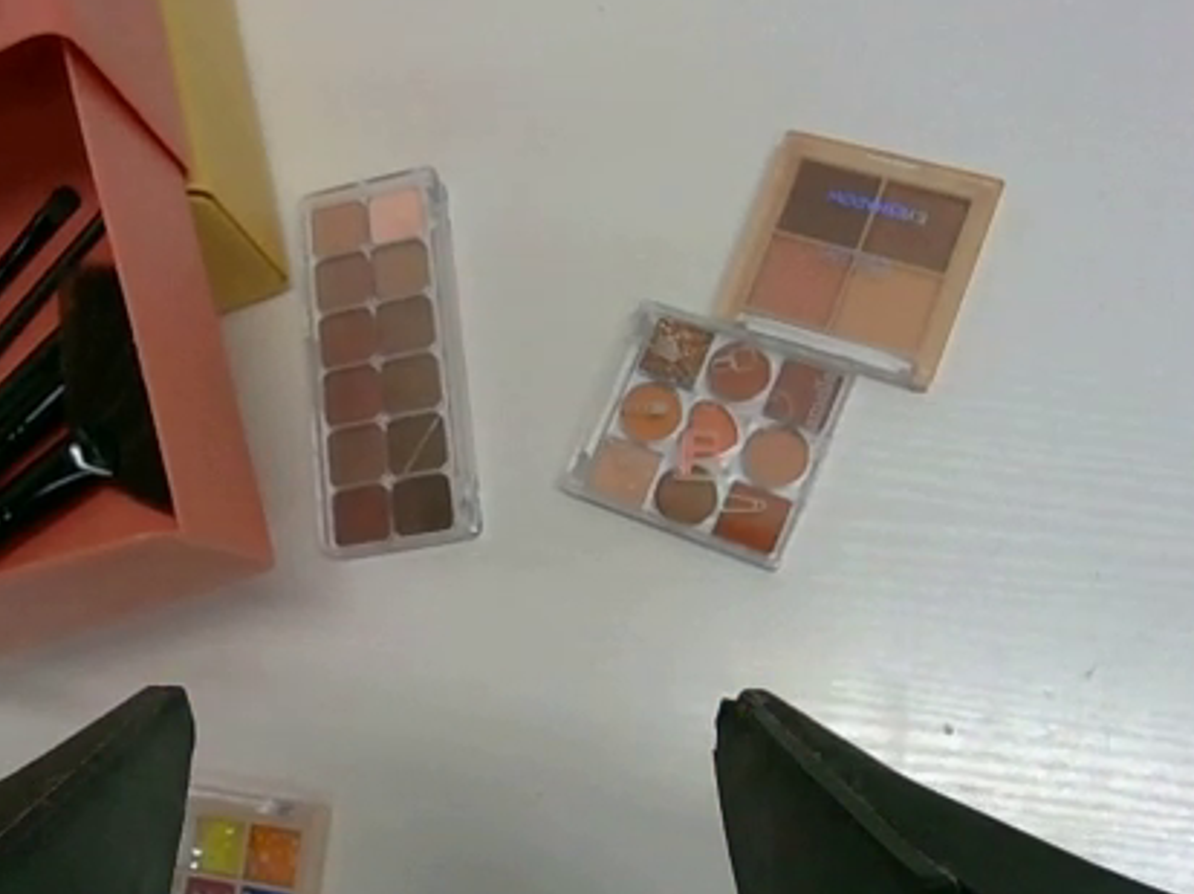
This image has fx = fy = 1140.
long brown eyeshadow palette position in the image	[385, 360]
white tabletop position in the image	[1146, 710]
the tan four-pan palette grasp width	0.071 metres
